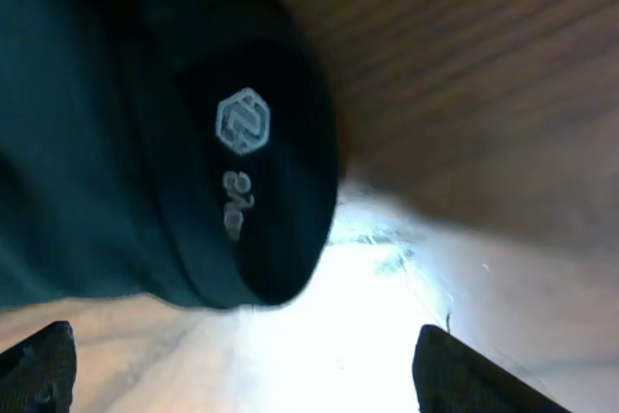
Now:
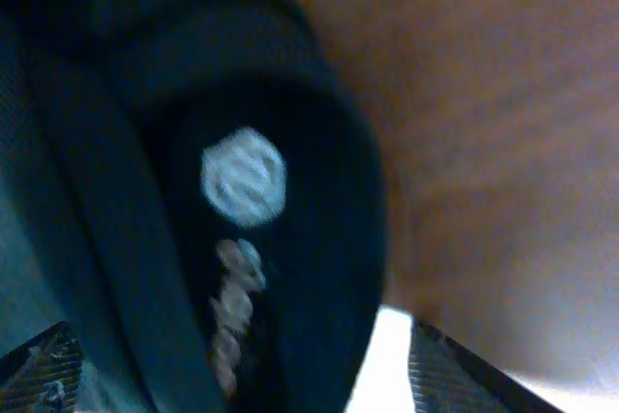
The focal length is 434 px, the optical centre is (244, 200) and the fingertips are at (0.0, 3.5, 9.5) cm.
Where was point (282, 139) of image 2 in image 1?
[267, 96]
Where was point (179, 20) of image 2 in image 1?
[202, 17]
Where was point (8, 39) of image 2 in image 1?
[92, 28]
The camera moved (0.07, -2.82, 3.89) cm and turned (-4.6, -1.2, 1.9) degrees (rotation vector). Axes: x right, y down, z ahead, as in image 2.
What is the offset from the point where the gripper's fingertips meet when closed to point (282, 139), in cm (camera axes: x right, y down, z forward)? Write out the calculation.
Match in image 1: (267, 96)
Lens distortion: small
With the camera's turn undone = (267, 96) rotated by (4.6, 1.2, -1.9) degrees = (273, 57)
Parallax in y = 57 - 139 = -82 px
Pixels from centre = 57 - 200 = -143 px
Depth = (focal length * move down - pixels from centre * move ahead) / parallax = (434 * (-2.82) - (-143) * 3.89) / (-82) = (-1223.88 - (-556.27)) / (-82) = -667.61 / (-82) = 8.1 cm
Right of the camera = (x - centre x) * depth / focal length = (282 - 244) * 8.1 / 434 = 0.7 cm
Down from the camera = (y - centre y) * depth / focal length = (139 - 200) * 8.1 / 434 = -1.1 cm
Offset = (right, down, depth) - fingertips = (0.7, -1.1, 8.1) - (0.0, 3.5, 9.5) = (0.7, -4.6, -1.4) cm
Between the fingers? no
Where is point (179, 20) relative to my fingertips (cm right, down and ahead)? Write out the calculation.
Match in image 1: (202, 17)
Lens distortion: small
With the camera's turn undone = (202, 17) rotated by (4.6, 1.2, -1.9) degrees = (203, -24)
Parallax in y = -24 - 20 = -44 px
Pixels from centre = -24 - 200 = -224 px
Depth = (focal length * move down - pixels from centre * move ahead) / parallax = (434 * (-2.82) - (-224) * 3.89) / (-44) = (-1223.88 - (-871.36)) / (-44) = -352.52 / (-44) = 8.0 cm
Right of the camera = (x - centre x) * depth / focal length = (179 - 244) * 8.0 / 434 = -1.2 cm
Down from the camera = (y - centre y) * depth / focal length = (20 - 200) * 8.0 / 434 = -3.3 cm
Offset = (right, down, depth) - fingertips = (-1.2, -3.3, 8.0) - (0.0, 3.5, 9.5) = (-1.2, -6.8, -1.5) cm
Between the fingers? no
